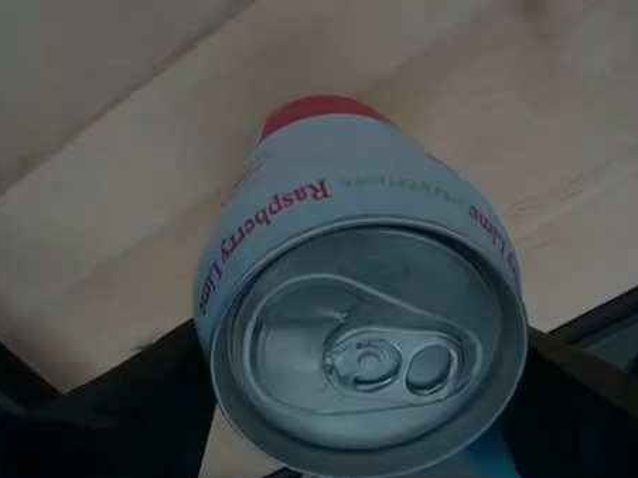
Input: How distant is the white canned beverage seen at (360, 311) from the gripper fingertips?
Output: 3.4 cm
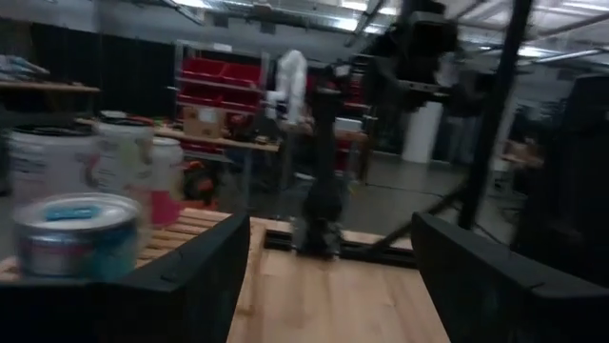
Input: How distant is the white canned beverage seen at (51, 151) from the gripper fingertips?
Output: 23.7 cm
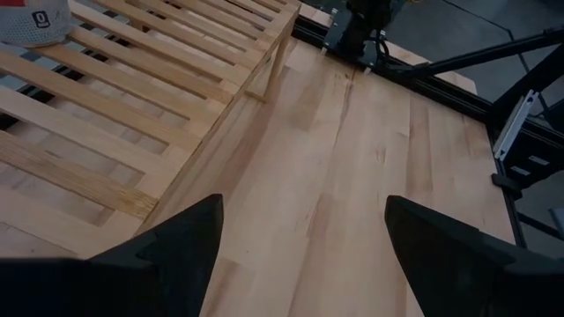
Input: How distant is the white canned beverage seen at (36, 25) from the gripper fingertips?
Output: 22.1 cm
